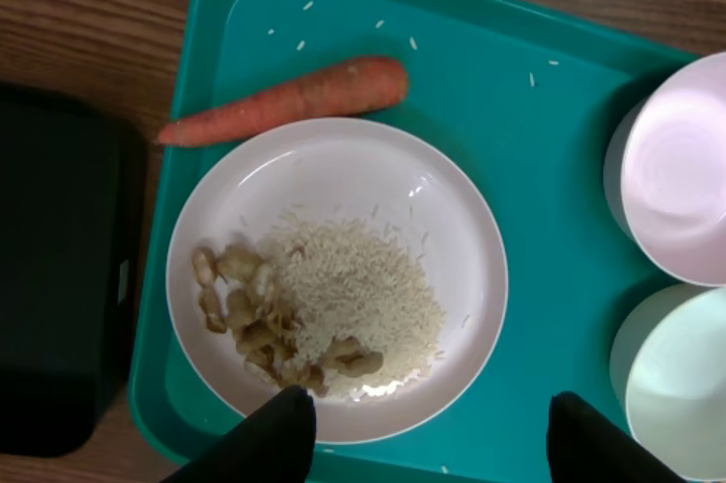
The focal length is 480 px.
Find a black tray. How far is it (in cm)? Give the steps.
Position in the image: (37, 271)
Edges: (55, 94), (55, 455)
Apparent size = 455 − 94 = 361 px
True size ≈ 19.0 cm
Depth = focal length × true size / apparent size = 480 × 19.0 / 361 = 25.3 cm
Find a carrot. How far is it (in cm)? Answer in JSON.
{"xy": [289, 98], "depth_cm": 23.4}
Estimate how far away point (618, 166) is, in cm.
24.3
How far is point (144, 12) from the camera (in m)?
0.246
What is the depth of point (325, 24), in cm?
25.4
